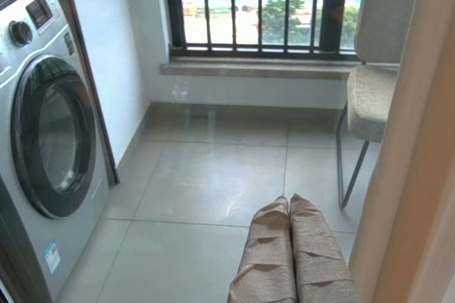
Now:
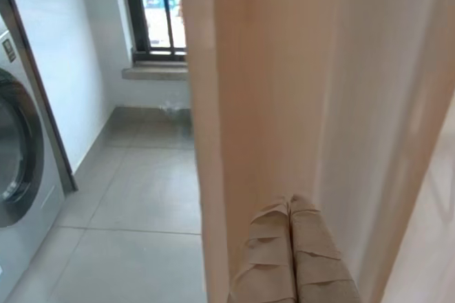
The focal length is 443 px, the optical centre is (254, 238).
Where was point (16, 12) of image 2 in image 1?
[73, 7]
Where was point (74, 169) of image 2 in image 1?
[117, 163]
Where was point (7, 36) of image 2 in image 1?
[67, 29]
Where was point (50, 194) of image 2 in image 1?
[99, 186]
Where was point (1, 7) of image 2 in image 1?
[62, 1]
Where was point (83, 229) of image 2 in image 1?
[130, 221]
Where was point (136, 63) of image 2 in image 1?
[173, 59]
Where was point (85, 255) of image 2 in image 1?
[134, 246]
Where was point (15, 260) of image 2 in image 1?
[71, 250]
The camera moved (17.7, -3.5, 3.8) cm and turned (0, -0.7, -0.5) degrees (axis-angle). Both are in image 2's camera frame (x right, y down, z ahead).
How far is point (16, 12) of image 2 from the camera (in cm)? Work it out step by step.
Match in image 1: (73, 7)
Lens distortion: too large to triangulate
Estimated depth ≈ 125.2 cm
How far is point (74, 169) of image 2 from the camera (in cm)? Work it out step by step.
Match in image 1: (117, 163)
Lens distortion: small
With the camera's turn undone = (117, 163) rotated by (0, 0.7, 0.5) degrees = (124, 162)
Shift in x = 124 - 74 = 50 px
Pixels from centre = 124 - 254 = -130 px
Depth = (focal length * move right - pixels from centre * move ahead) / shift = (443 * 17.7 - (-130) * 3.8) / 50 = (7841.1 - (-494)) / 50 = 8335.1 / 50 = 166.7 cm
